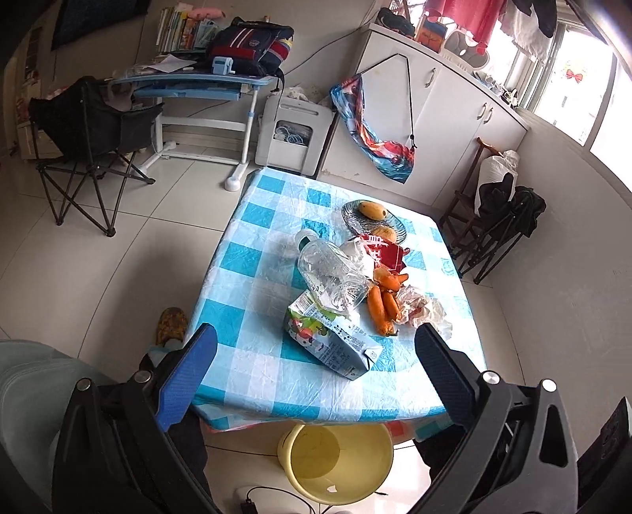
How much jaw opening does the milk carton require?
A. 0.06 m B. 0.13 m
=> A
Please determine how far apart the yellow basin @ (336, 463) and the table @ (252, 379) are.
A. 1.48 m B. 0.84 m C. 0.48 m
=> C
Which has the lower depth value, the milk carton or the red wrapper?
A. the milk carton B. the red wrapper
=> A
